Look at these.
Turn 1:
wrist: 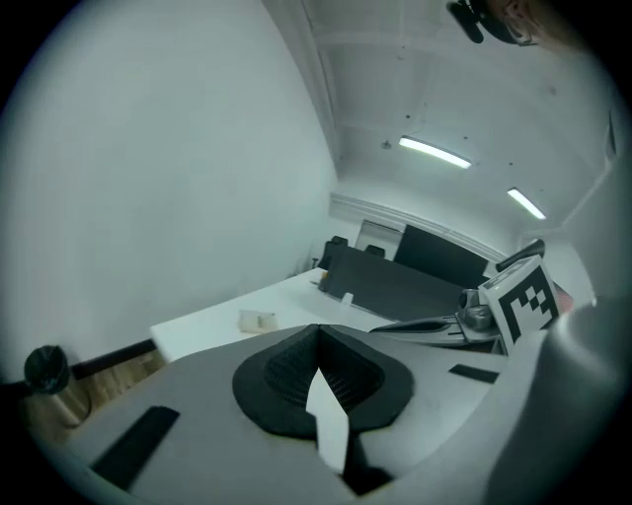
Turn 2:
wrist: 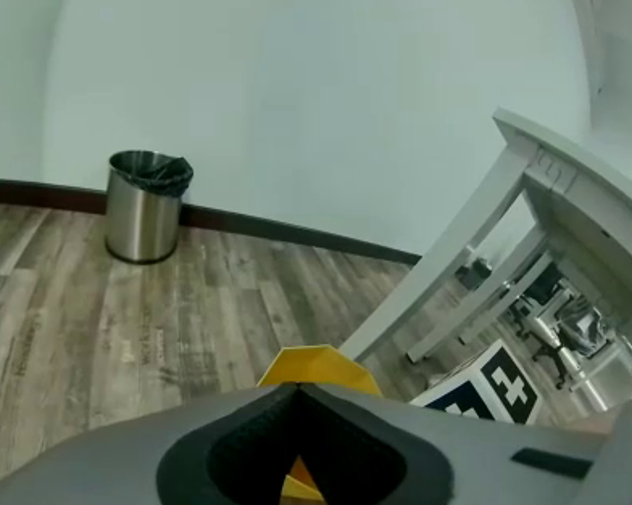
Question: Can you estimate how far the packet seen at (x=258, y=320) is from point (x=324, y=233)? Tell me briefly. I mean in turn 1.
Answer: The estimated distance from the packet seen at (x=258, y=320) to point (x=324, y=233) is 351.8 cm.

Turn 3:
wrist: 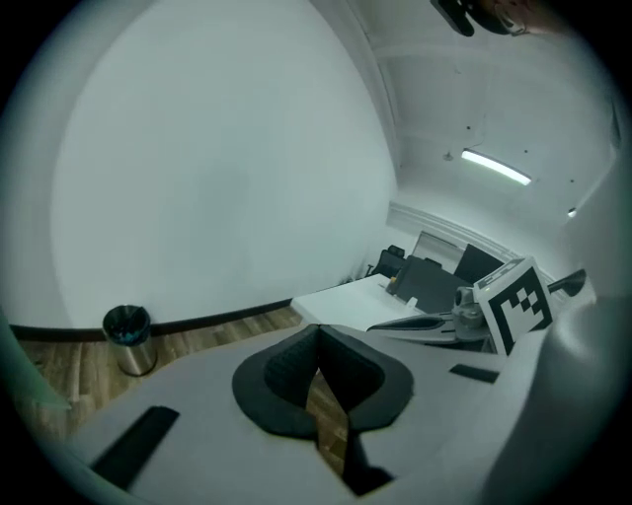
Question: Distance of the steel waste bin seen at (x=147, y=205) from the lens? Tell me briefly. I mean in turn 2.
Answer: The range from the camera to the steel waste bin seen at (x=147, y=205) is 56.8 cm.

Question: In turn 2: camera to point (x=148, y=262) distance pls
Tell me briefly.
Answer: Point (x=148, y=262) has a depth from the camera of 67.3 cm.

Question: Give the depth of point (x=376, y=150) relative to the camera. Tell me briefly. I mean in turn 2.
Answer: Relative to the camera, point (x=376, y=150) sits at a depth of 108.2 cm.

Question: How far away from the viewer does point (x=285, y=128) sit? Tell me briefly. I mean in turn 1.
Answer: The camera sees point (x=285, y=128) at a depth of 121.0 cm.

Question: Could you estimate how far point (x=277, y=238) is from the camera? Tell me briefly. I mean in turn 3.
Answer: The camera is separated from point (x=277, y=238) by 111.0 cm.

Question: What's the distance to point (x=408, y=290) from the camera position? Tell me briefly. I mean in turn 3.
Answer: Relative to the camera, point (x=408, y=290) sits at a depth of 70.2 cm.

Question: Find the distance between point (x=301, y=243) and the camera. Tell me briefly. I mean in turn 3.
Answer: The camera is separated from point (x=301, y=243) by 137.0 cm.

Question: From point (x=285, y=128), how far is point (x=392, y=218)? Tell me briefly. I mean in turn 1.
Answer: The vector from point (x=285, y=128) to point (x=392, y=218) has a length of 289.5 cm.

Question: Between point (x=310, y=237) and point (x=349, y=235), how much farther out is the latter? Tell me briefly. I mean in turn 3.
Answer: The difference in camera distance, point (x=349, y=235) minus point (x=310, y=237), is 62.4 cm.

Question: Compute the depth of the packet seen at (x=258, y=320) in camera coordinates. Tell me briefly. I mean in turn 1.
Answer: The camera sees the packet seen at (x=258, y=320) at a depth of 34.1 cm.

